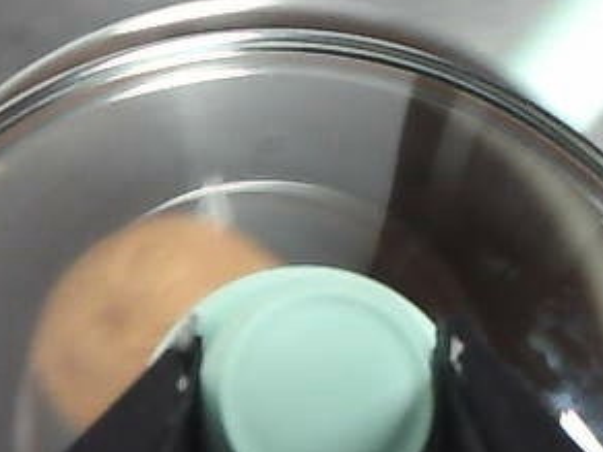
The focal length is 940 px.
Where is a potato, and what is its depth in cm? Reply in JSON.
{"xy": [127, 300], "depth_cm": 17.5}
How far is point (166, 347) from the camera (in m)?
0.115
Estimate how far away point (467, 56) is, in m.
0.187
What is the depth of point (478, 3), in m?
0.366
